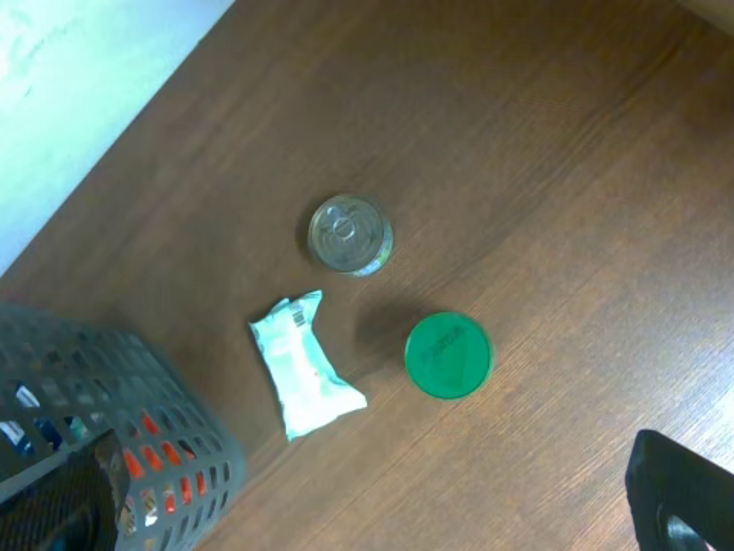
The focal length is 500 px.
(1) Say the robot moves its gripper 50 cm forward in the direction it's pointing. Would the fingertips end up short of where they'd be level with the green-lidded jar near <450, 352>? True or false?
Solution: false
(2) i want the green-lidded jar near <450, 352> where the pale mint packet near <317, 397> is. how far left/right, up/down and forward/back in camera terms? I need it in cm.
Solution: 11.0 cm to the left; 5.3 cm down; 7.8 cm forward
